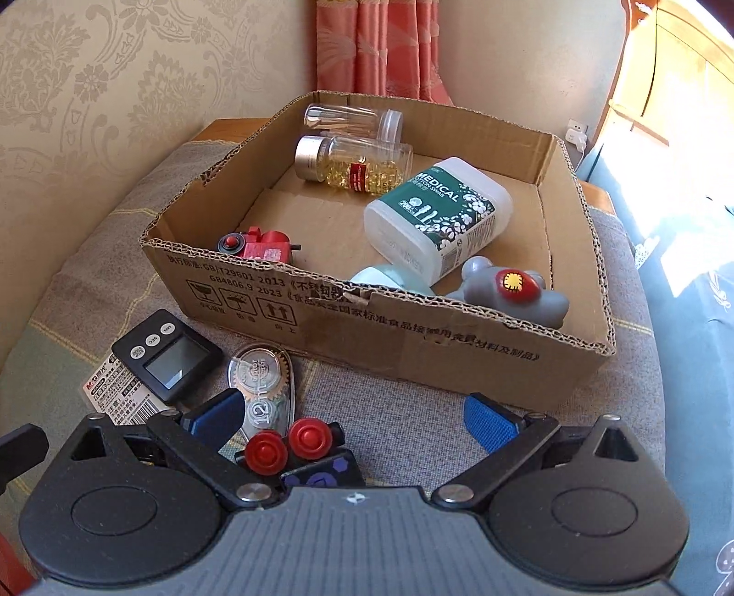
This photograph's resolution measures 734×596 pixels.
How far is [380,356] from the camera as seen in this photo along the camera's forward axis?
0.176 metres

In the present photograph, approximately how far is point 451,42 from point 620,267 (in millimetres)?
1165

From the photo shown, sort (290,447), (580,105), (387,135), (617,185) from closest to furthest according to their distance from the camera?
(290,447), (387,135), (617,185), (580,105)

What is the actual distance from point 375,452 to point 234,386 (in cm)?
8.9

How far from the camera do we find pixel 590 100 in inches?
35.23

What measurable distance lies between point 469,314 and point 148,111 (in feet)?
1.443

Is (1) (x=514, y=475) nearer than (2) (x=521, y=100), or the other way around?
(1) (x=514, y=475)

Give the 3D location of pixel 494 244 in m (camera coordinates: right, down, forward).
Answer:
(0.107, -0.054, 0.244)

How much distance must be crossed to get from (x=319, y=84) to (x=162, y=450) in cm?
88.8

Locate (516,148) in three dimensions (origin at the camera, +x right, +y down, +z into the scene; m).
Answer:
(0.159, -0.164, 0.281)

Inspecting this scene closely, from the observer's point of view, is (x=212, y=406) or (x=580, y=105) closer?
(x=212, y=406)

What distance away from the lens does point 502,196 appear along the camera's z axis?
0.200m

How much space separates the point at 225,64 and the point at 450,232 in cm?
49.5

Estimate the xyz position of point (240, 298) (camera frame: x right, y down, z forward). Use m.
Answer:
(-0.061, -0.008, 0.173)

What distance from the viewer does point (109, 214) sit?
11.96 inches

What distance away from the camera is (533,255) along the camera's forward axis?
23.6 centimetres

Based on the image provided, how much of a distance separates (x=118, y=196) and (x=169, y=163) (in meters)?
0.077

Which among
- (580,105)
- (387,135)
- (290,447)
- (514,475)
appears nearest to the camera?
(514,475)

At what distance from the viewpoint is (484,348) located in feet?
0.466

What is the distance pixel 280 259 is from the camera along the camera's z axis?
0.199 m

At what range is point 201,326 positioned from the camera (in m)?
0.219

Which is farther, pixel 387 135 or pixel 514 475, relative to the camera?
pixel 387 135

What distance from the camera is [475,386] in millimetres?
174
